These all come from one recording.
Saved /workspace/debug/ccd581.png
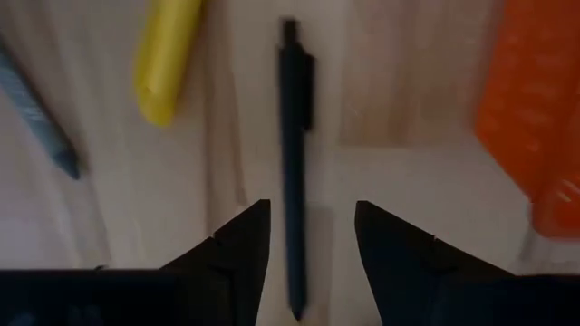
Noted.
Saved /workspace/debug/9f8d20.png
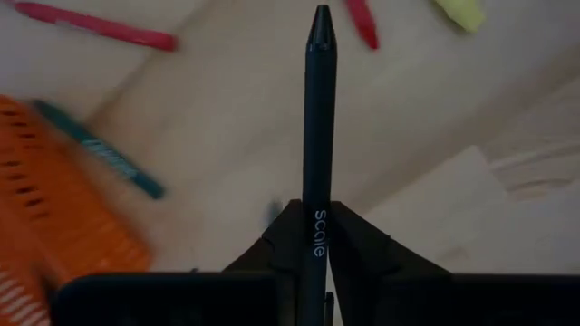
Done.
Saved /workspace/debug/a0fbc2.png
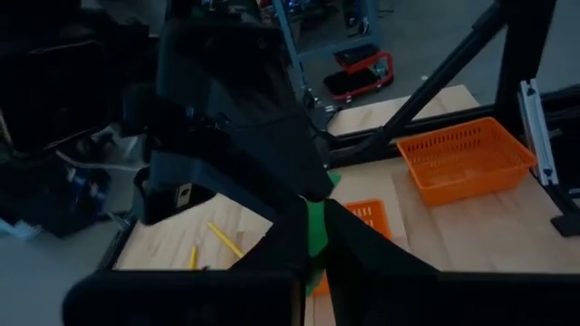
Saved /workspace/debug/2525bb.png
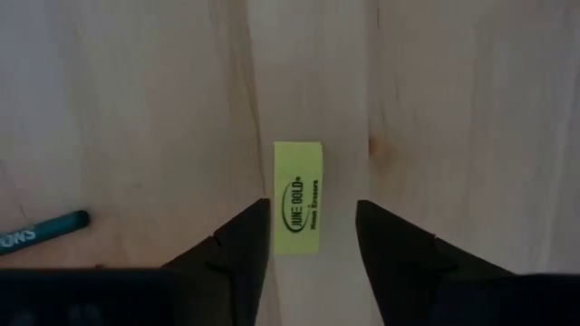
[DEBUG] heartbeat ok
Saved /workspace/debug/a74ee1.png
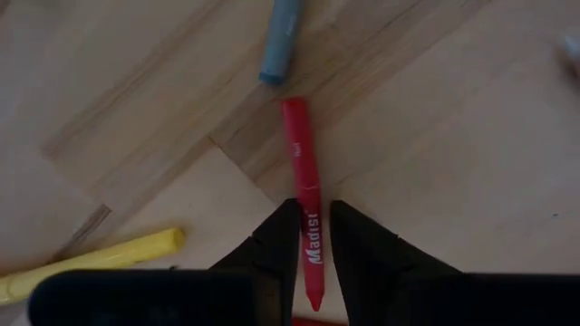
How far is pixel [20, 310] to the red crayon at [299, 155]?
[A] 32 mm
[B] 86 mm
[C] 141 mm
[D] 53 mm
[C]
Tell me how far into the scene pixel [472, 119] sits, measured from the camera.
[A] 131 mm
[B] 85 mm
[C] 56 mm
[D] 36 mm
[B]
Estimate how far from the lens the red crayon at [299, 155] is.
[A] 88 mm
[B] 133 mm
[A]
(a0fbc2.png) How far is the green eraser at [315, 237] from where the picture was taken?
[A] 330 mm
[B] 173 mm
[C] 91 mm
[C]
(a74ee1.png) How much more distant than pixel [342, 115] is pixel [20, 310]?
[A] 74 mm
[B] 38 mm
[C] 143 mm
[B]
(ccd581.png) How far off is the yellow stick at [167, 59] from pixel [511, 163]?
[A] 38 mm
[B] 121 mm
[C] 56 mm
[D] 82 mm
[B]
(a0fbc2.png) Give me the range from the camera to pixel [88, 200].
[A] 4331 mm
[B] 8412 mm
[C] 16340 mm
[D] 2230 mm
[D]
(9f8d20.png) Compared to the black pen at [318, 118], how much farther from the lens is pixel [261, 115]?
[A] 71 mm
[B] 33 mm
[A]
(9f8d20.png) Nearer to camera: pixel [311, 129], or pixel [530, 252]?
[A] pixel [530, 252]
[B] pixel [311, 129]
[B]
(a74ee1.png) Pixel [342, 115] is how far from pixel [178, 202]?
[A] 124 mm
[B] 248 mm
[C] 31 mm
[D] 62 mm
[D]
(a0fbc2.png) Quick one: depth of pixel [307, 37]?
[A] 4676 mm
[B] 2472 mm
[B]
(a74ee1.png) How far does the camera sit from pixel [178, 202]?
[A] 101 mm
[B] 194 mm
[A]
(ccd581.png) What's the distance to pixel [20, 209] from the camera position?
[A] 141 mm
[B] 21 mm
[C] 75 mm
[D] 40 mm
[A]
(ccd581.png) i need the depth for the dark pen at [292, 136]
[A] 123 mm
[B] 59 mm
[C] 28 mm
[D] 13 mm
[A]
